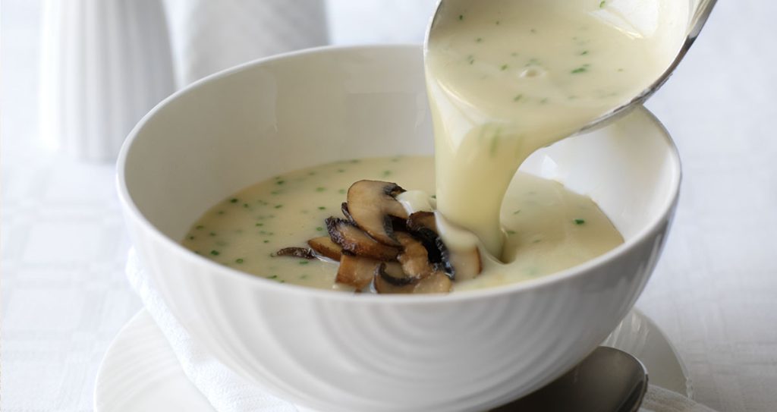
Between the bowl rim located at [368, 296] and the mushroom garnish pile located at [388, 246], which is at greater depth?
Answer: The mushroom garnish pile
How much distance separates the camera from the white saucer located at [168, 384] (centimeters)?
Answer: Roughly 44.4 centimeters
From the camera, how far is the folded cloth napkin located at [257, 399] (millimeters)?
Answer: Roughly 430 millimeters
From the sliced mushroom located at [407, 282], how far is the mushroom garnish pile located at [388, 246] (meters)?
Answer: Roughly 0.021 meters
